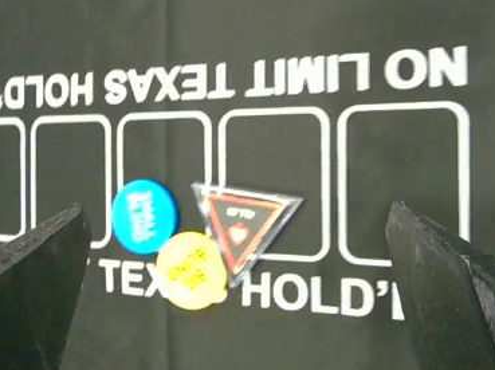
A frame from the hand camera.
How far should you strafe to line up with the yellow button @ (191,268) (cm)? Use signs: + is left.
3.8
if the hand moves 10 centimetres straight ahead, does it still fall short of the yellow button @ (191,268)
Reply YES or NO.
NO
How far is the blue button @ (142,207) beyond where the jaws currently end, along the gripper axis (cm)?
12.2
Compute the lateral displacement of the blue button @ (142,207) from the center of the fingertips. Use cm. Count left as positive.
7.2
